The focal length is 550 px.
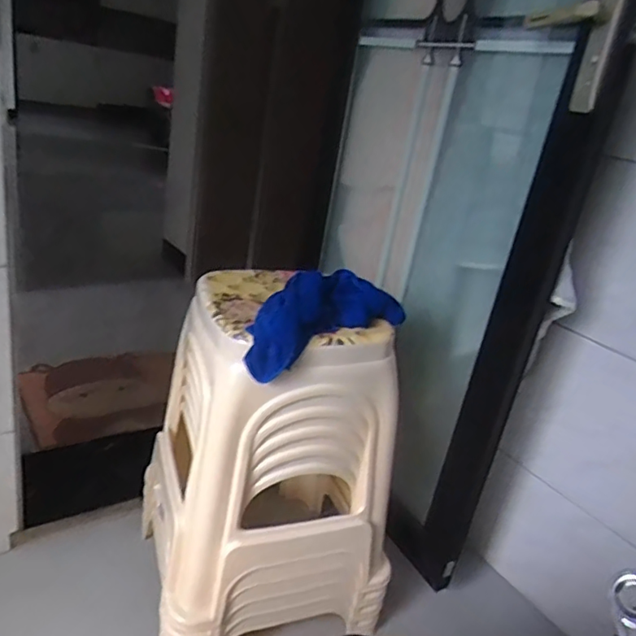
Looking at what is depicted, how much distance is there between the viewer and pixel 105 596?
998mm

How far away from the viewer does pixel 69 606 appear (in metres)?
0.97

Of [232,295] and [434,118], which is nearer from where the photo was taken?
[232,295]

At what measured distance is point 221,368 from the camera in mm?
760

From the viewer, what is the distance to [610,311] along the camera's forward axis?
3.321 ft

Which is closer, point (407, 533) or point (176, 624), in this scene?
point (176, 624)

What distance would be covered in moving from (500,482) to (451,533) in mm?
171

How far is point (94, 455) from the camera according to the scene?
1212 millimetres

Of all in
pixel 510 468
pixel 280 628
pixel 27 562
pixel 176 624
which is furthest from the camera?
pixel 510 468

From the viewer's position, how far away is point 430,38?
105.6 centimetres

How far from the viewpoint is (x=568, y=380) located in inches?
41.17

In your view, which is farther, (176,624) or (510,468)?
(510,468)

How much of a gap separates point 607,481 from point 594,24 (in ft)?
2.42

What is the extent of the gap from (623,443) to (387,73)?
0.86 m

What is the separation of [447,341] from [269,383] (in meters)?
0.43

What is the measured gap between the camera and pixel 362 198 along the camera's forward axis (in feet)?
4.22

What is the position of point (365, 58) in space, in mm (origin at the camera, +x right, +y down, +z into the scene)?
(107, -582, 1239)

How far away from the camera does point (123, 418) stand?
1412 mm

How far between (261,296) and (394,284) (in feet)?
1.23

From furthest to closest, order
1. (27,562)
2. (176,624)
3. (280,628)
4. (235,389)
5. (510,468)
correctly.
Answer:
(510,468) → (27,562) → (280,628) → (176,624) → (235,389)

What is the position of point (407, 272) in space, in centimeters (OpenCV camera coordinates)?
(17.9, -9.2, 110.2)

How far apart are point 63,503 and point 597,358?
42.35 inches

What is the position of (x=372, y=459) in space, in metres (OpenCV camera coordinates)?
(0.086, 0.225, 0.876)
